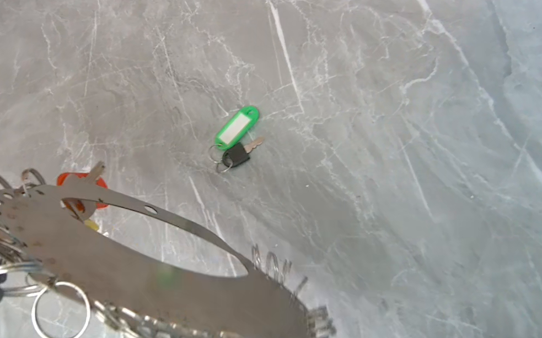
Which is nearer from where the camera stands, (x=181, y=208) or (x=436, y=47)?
(x=181, y=208)

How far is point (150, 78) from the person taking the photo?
0.379 metres

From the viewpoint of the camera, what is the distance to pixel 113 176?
34.0cm

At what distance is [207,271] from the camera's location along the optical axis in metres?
0.295

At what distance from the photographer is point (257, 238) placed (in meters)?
0.300

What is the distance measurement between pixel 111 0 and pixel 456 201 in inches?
16.54

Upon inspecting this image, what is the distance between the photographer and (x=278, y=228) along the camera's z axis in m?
0.301

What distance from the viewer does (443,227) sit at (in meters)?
0.286

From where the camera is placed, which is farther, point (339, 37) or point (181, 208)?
point (339, 37)

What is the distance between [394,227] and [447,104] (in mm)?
107

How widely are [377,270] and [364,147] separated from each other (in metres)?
0.092

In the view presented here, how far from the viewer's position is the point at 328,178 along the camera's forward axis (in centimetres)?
31.1

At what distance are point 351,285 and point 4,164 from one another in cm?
36.6

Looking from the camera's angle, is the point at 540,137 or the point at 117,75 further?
the point at 117,75

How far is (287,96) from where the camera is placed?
1.136 ft

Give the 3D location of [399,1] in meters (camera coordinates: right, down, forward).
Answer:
(0.115, -0.146, 0.368)

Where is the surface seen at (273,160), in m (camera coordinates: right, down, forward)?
(-0.001, -0.007, 0.324)
